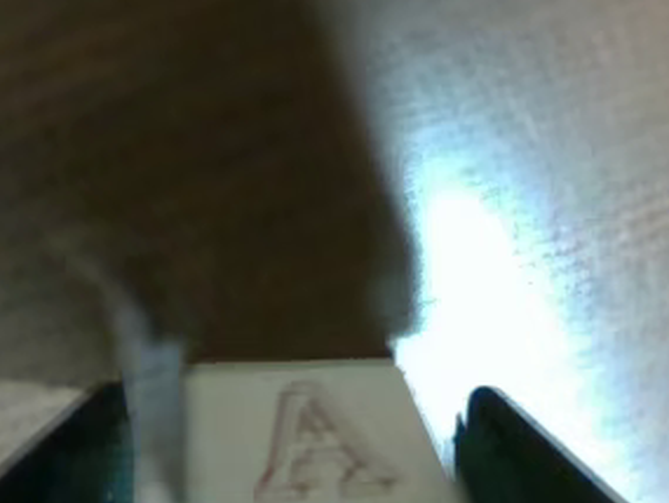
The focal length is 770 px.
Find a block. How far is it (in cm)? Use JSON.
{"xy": [325, 497], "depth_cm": 8.1}
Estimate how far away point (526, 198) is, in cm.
10.1
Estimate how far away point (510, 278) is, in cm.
10.6
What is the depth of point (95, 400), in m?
0.086
